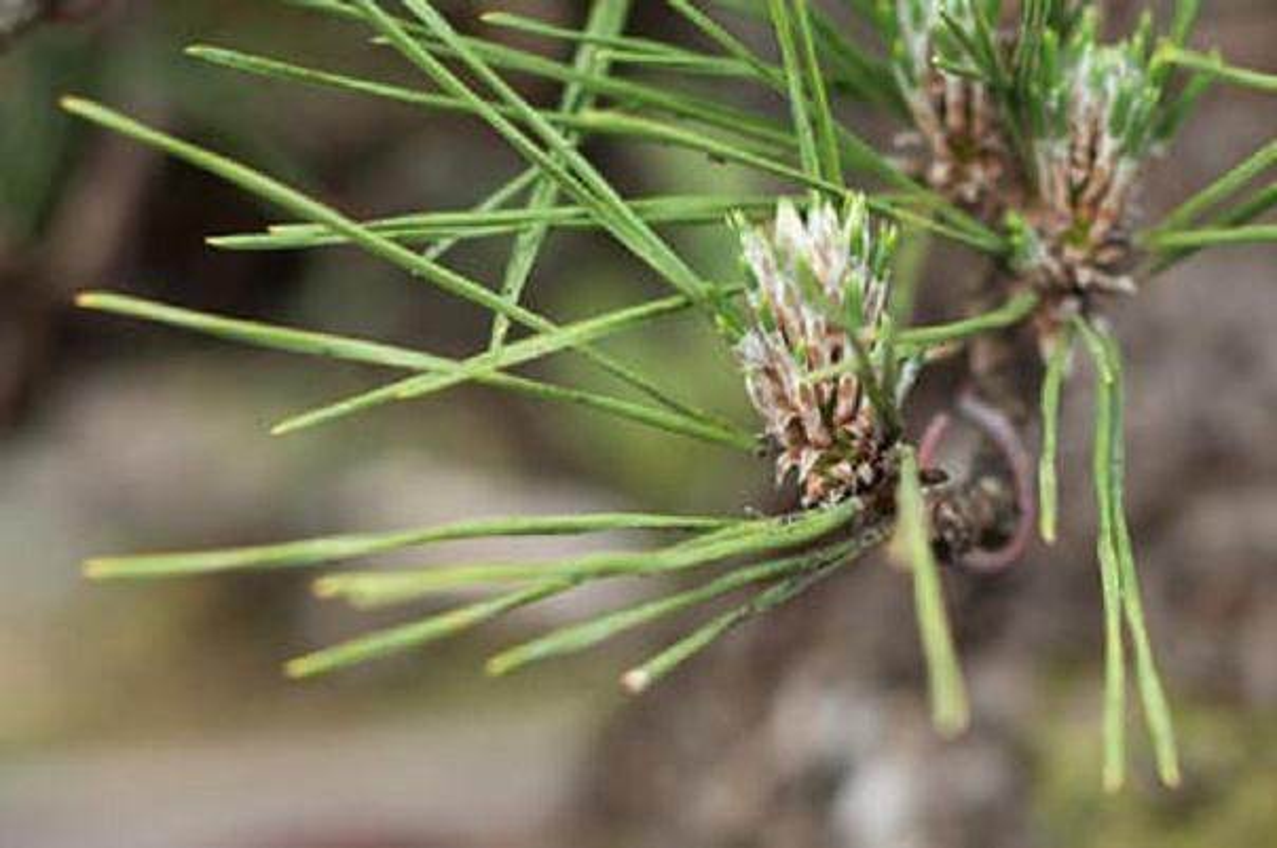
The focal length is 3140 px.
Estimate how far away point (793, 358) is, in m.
0.388
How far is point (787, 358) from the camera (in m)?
0.389
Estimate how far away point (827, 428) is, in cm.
38.9
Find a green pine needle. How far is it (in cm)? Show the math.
Position in the image: (929, 603)
Edges: (901, 451), (954, 734)
Size in the image = √((954 − 901)² + (734 − 451)²) = 288 px
Actual size ≈ 2.8 cm
Depth = focal length × actual size / size in the image = 3140 × 2.8 / 288 = 30.5 cm
